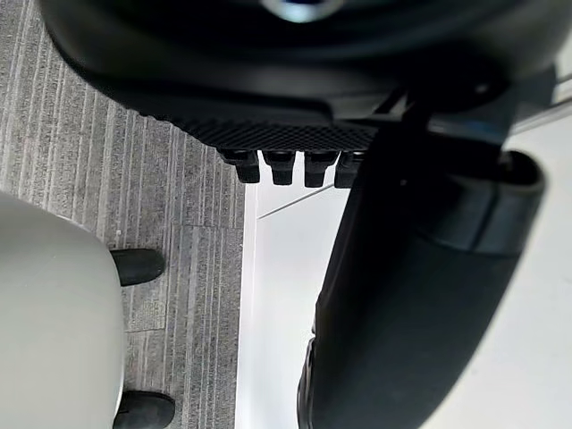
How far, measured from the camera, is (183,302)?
0.559 metres

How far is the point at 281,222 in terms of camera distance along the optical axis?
43.8cm

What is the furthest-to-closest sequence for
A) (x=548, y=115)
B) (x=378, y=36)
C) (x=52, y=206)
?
(x=52, y=206), (x=548, y=115), (x=378, y=36)

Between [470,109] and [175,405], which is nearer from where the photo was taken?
[470,109]

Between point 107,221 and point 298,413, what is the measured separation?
1.917 feet

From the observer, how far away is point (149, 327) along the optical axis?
0.530 meters

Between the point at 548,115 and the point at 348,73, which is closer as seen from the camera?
the point at 348,73

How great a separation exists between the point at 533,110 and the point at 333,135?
40mm

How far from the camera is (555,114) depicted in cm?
13.2

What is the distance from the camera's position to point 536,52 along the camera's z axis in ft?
0.144

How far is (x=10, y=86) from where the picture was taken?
0.481 m

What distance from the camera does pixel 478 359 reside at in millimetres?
152

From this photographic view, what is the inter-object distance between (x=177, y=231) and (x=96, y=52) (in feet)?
1.883

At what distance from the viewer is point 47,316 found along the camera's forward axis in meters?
0.157

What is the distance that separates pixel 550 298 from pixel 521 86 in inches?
5.03

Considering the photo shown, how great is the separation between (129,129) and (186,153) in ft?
0.376

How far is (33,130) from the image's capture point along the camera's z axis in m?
0.486

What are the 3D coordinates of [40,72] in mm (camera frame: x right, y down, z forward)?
(-490, -291, 497)

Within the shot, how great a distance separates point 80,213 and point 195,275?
0.241 metres

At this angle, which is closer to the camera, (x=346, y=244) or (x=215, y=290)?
(x=346, y=244)

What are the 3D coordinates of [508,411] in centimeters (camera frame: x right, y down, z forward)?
(10.9, 9.7, 13.7)

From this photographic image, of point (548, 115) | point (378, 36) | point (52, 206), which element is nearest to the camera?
point (378, 36)

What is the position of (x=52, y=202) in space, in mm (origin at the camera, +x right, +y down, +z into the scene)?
(-453, -43, 489)
